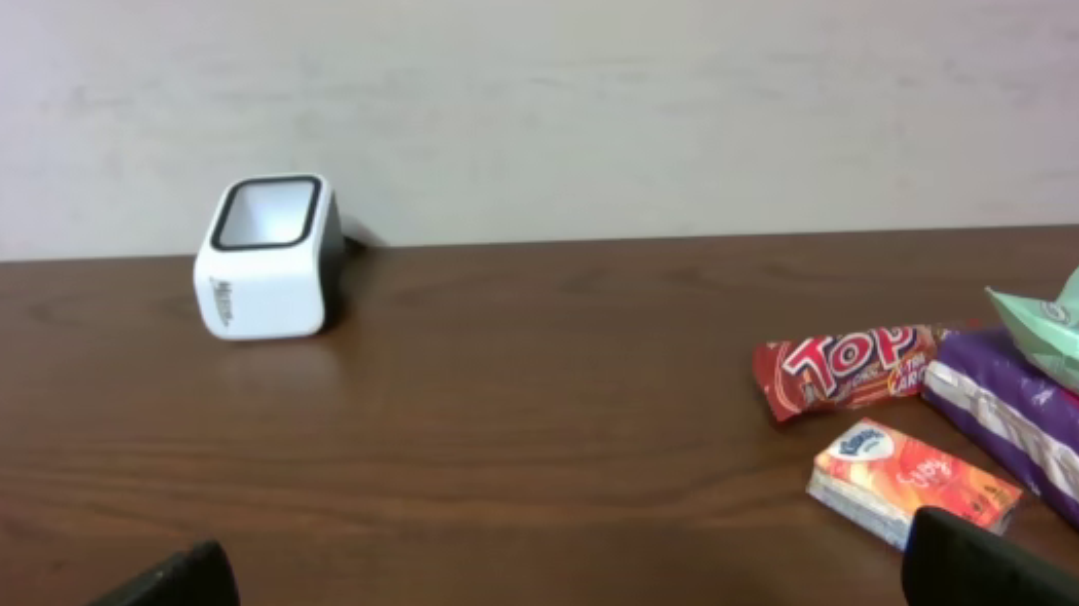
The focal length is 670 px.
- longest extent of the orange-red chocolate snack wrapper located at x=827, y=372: 4.0 inches
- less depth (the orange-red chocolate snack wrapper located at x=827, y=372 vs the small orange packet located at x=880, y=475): The small orange packet
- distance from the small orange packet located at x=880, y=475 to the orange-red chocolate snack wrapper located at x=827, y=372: 3.0 inches
